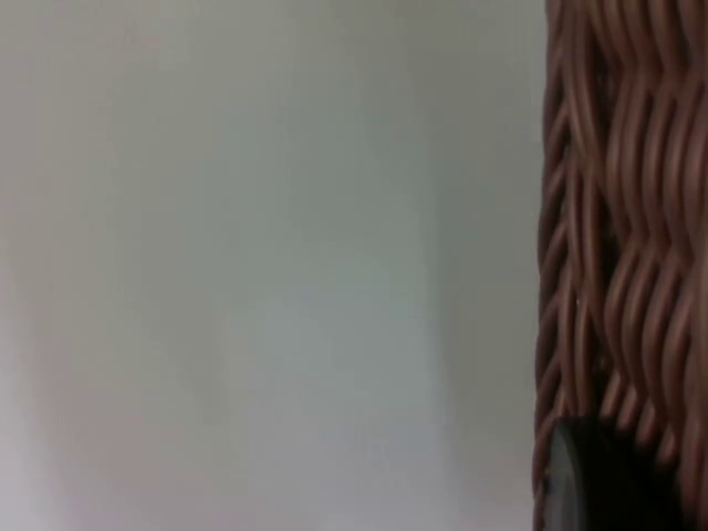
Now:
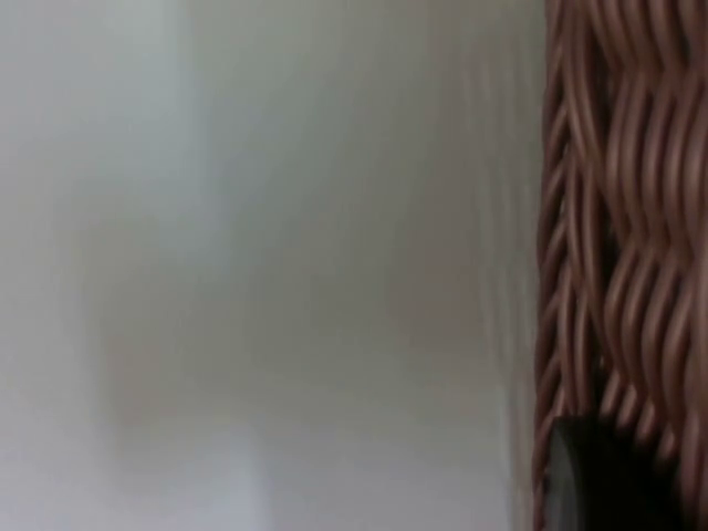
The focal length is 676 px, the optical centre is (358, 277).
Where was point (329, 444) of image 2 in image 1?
[173, 179]
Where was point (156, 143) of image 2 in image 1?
out of view
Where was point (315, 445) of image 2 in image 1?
[164, 178]
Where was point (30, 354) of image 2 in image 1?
out of view
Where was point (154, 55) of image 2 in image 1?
out of view
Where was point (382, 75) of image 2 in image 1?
out of view
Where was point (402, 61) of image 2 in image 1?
out of view
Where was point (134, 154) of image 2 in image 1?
out of view
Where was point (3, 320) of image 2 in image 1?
out of view
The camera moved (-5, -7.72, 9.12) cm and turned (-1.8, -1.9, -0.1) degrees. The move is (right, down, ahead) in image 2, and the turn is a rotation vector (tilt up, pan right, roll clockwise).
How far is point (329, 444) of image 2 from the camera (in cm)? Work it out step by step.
Same point in image 1: (173, 179)
Lens distortion: small
With the camera's turn undone = (173, 179) rotated by (1.8, 1.9, 0.1) degrees = (196, 158)
Shift in y = 158 − 444 = -286 px
Pixels from centre = 158 − 277 = -119 px
Depth = (focal length × move down − pixels from centre × move ahead) / shift = (676 × (-7.72) − (-119) × 9.12) / (-286) = (-5218.72 − (-1085.28)) / (-286) = -4133.44 / (-286) = 14.5 cm
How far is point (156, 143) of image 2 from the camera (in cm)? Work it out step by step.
Same point in image 1: out of view, so can't triangulate
Estimated depth ≈ 12.4 cm
